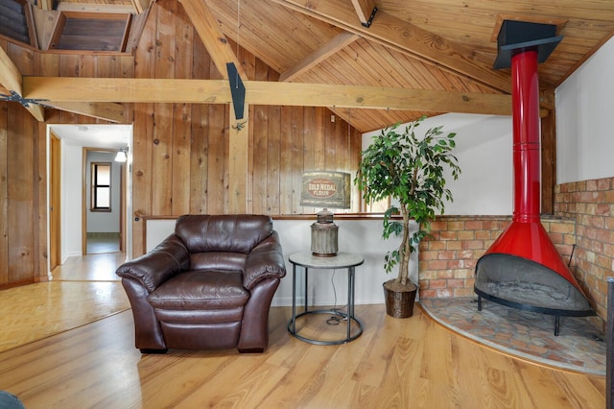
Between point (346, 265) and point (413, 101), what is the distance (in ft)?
6.31

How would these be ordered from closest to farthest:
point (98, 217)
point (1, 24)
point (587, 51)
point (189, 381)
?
point (189, 381), point (587, 51), point (1, 24), point (98, 217)

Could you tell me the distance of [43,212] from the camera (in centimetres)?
414

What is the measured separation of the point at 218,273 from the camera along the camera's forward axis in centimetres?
240

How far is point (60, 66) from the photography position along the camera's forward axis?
4.12m

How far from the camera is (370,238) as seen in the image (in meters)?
3.20

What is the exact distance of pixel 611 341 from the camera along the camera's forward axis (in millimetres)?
1359

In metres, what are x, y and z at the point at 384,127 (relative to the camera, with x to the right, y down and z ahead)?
(1.18, -1.18, 4.84)

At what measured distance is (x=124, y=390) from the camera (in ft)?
5.73

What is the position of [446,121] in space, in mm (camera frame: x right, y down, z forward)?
(1742, -1036, 3951)

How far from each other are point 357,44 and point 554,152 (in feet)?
7.53

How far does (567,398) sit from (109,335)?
301 cm

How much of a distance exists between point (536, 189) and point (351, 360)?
1.87 meters

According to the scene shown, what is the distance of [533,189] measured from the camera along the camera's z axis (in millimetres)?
2393

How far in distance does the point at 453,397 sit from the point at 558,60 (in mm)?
2927

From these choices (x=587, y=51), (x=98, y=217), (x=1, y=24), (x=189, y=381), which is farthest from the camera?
(x=98, y=217)

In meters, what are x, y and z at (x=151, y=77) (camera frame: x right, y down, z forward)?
(-2.16, -1.76, 4.38)

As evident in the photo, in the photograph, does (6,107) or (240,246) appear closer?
(240,246)

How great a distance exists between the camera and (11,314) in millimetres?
2859

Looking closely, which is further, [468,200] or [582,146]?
[468,200]

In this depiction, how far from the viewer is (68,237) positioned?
17.9 feet

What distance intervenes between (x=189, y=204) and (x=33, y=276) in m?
2.08

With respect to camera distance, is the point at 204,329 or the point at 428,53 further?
the point at 428,53
